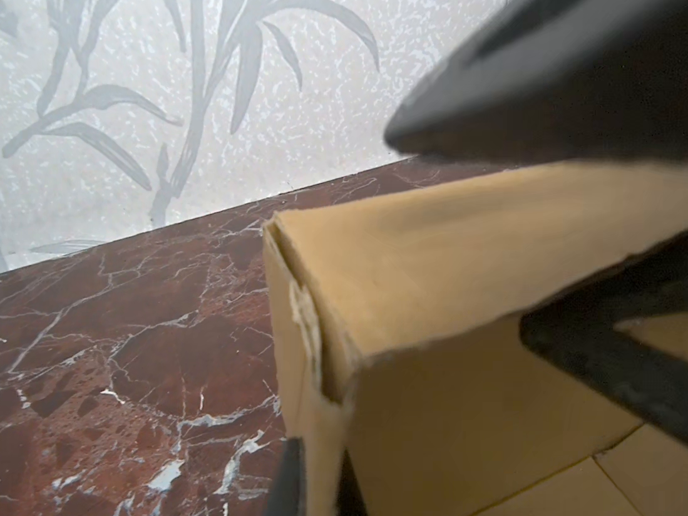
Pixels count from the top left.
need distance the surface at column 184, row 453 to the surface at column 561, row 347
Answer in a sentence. The distance separating the surface at column 184, row 453 and the surface at column 561, row 347 is roughly 10.1in.
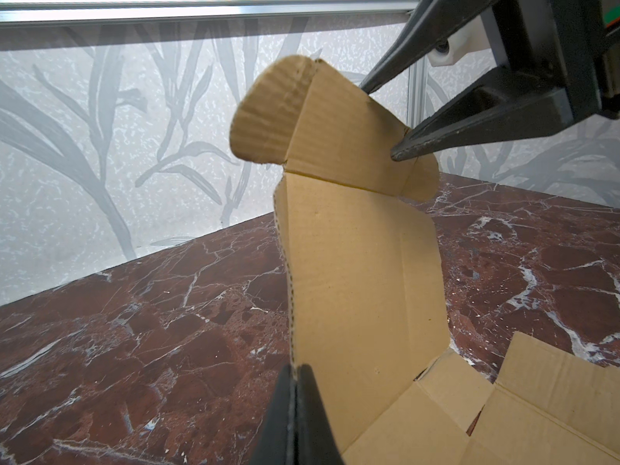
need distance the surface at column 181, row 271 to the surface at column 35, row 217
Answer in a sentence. The distance separating the surface at column 181, row 271 and the surface at column 35, row 217 is roughly 11.0in.
